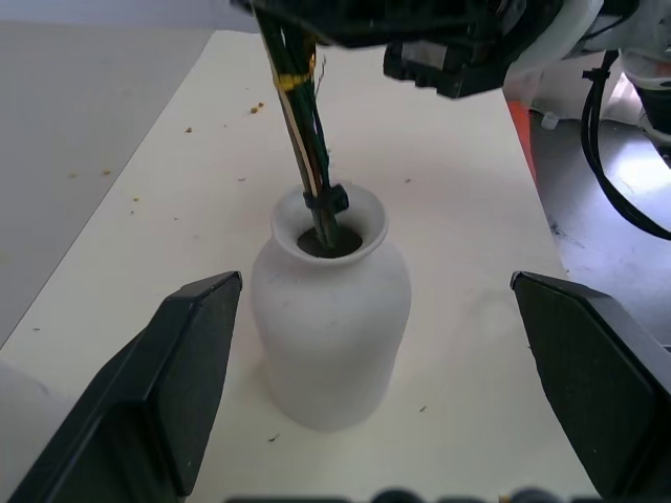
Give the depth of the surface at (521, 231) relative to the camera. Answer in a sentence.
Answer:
The photo places the surface at (521, 231) at a depth of 0.339 m.
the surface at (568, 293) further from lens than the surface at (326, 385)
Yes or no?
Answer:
no
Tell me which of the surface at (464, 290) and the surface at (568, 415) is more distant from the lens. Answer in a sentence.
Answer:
For the surface at (464, 290) versus the surface at (568, 415), the deeper object is the surface at (464, 290).
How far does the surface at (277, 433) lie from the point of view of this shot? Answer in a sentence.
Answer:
Looking through the camera, the surface at (277, 433) is about 0.238 m away.
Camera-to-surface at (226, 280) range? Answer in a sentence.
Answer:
The distance between the lens and the surface at (226, 280) is 0.097 m.
